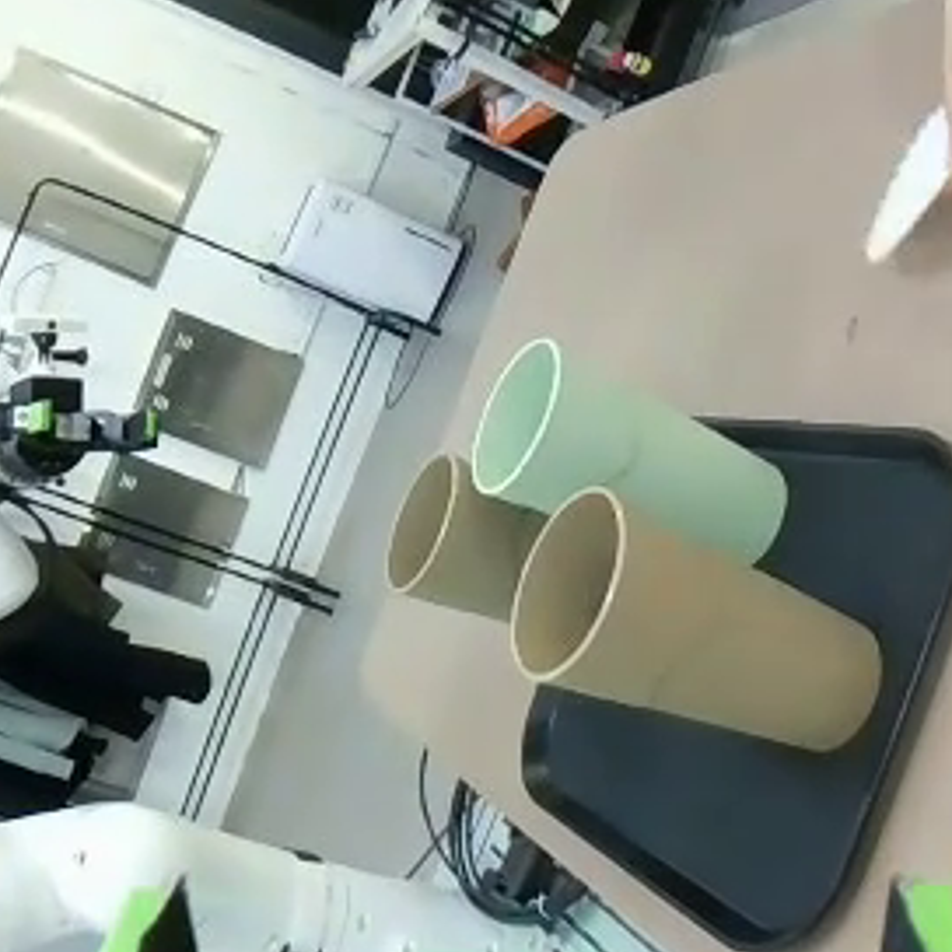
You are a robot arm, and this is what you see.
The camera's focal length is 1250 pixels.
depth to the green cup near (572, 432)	61.2 cm
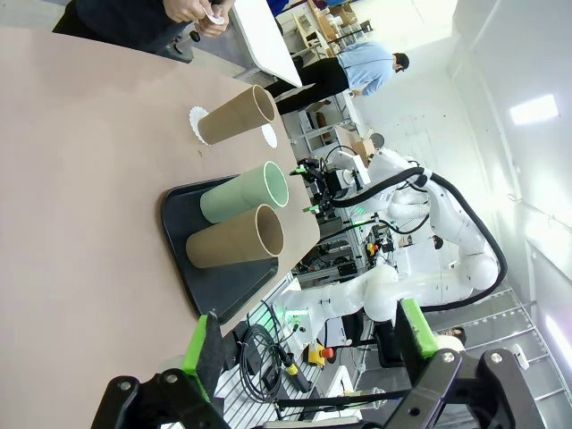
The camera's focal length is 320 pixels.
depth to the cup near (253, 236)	48.4 cm
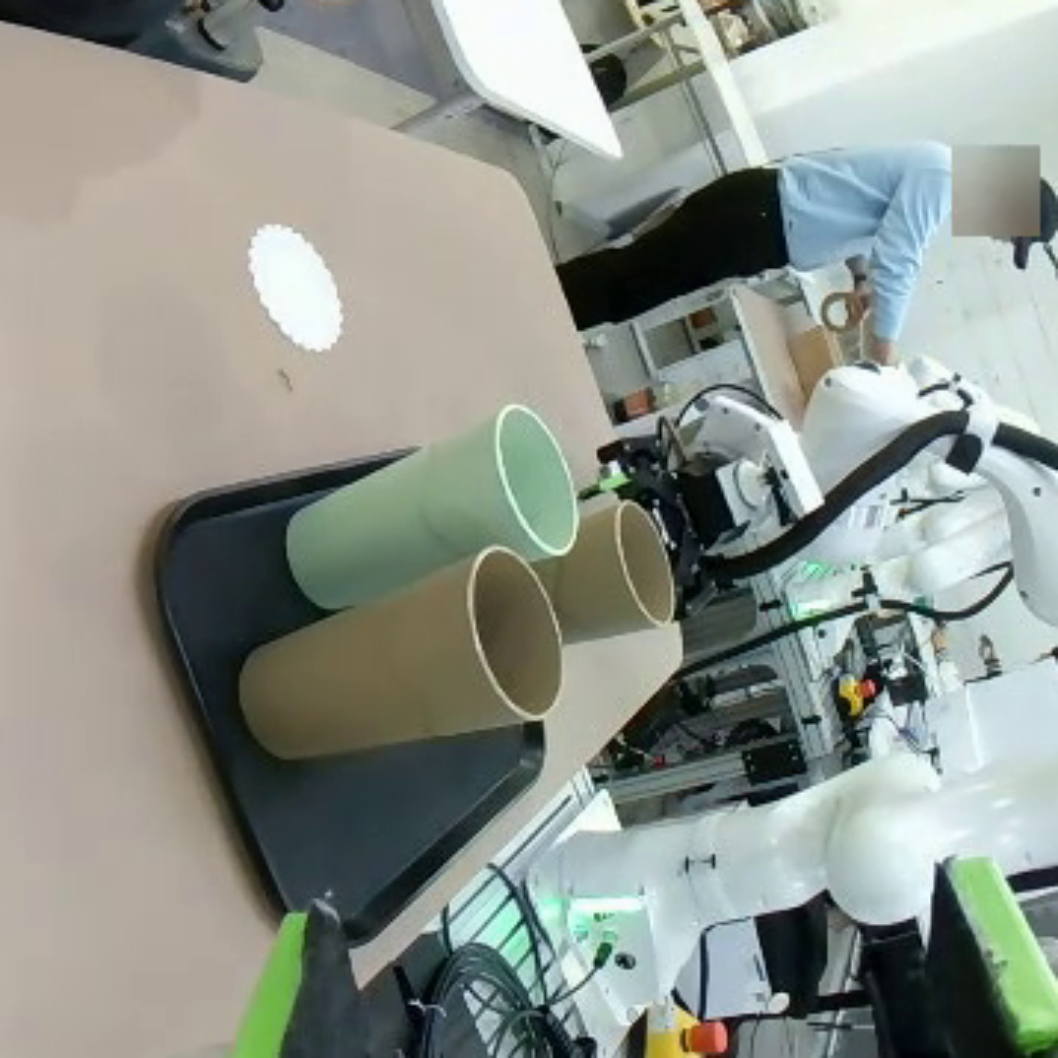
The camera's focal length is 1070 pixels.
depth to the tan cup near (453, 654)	48.7 cm
